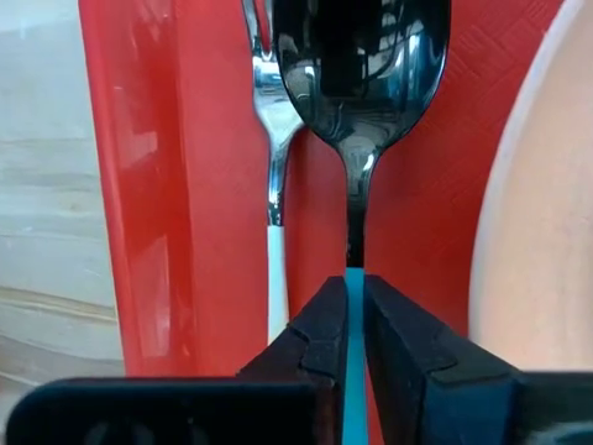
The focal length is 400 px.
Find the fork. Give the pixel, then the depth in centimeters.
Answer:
(274, 147), 13.0 centimeters

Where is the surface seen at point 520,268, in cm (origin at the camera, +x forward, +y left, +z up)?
(9.2, -5.3, -1.1)

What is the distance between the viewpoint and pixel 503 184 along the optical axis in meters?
0.078

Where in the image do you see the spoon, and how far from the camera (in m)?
(362, 74), 0.091 m

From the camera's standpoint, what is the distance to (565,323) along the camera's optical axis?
0.102 metres

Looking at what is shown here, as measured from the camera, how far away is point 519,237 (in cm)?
8.9

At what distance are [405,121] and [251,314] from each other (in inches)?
3.75

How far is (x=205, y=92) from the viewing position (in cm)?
14.2

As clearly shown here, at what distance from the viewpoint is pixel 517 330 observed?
95 mm

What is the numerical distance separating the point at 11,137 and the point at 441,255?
0.200 meters

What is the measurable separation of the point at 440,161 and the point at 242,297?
87 mm

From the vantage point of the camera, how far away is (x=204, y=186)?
0.497ft

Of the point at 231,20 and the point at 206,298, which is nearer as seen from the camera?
the point at 231,20

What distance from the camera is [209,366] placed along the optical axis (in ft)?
0.555

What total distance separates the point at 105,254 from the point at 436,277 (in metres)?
0.143

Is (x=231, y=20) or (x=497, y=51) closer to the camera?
(x=497, y=51)

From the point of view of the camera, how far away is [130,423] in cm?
3.7

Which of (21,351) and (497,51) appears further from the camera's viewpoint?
(21,351)

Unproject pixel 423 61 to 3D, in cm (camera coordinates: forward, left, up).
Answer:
(8.8, -2.8, 3.6)
